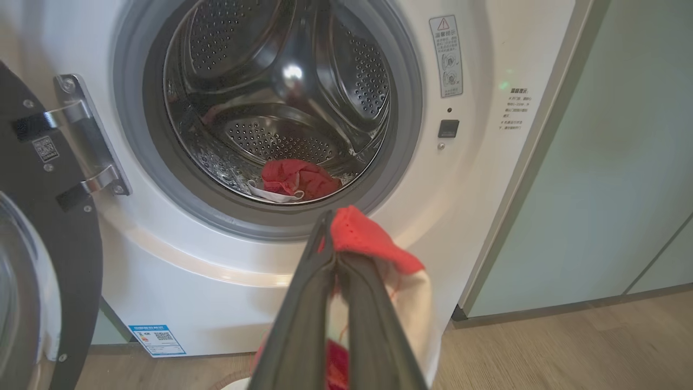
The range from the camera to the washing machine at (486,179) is 34.3 cm.
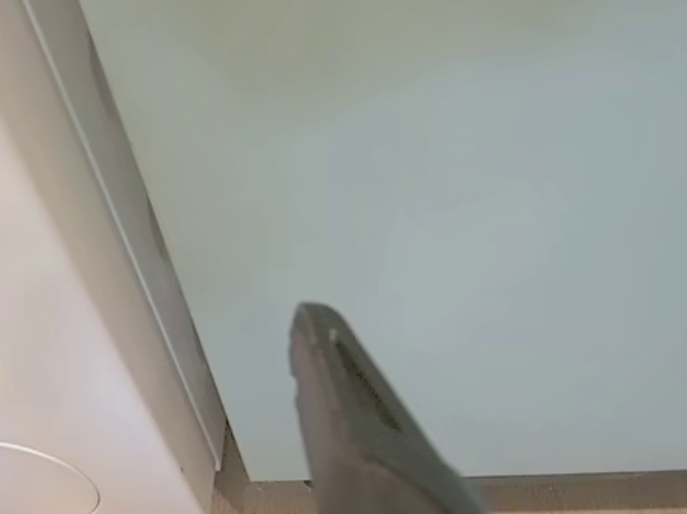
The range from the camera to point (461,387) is 36.9 cm.
